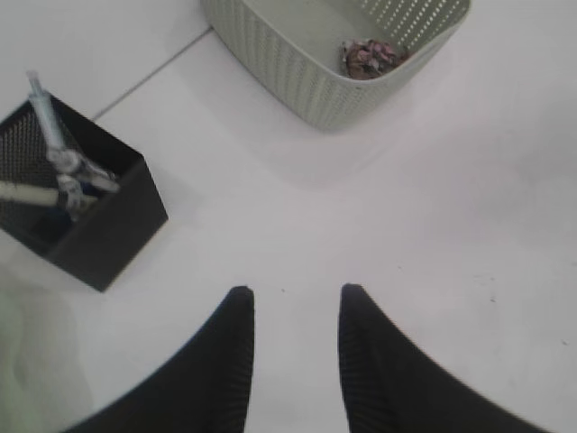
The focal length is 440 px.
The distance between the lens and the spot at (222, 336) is 4 inches.
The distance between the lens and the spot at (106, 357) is 12 inches.
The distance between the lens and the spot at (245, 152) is 14 inches.
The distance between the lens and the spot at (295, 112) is 15 inches.
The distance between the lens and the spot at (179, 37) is 15 inches.
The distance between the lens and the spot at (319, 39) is 16 inches.
